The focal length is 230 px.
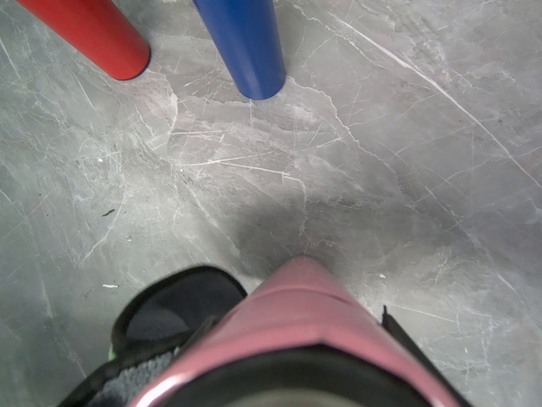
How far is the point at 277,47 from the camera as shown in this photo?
212mm

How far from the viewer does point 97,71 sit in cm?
30.5

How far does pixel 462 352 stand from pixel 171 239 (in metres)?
0.308

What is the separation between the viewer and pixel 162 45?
0.296m

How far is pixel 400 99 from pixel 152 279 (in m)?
0.327

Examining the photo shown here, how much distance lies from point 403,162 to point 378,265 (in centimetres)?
10.5

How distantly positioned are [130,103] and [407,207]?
340 mm

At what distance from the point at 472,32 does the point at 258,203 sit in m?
0.304

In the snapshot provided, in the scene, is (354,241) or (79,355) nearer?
(354,241)

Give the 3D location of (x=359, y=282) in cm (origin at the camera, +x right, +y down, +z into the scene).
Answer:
(9.0, 7.3, 22.4)

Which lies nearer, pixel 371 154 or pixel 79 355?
pixel 371 154

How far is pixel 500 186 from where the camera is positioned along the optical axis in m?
0.212

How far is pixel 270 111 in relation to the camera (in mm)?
262

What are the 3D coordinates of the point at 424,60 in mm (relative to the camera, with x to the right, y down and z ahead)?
(176, -152, 240)

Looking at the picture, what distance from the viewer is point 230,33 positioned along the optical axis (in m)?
0.181

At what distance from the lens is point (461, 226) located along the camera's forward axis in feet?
0.703

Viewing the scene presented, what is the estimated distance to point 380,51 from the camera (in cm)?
25.0

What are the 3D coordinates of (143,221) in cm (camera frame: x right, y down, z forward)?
(-14.0, 1.9, 26.9)

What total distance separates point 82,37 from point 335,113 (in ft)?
0.894

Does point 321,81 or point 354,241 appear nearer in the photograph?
point 354,241

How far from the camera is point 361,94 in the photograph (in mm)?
247
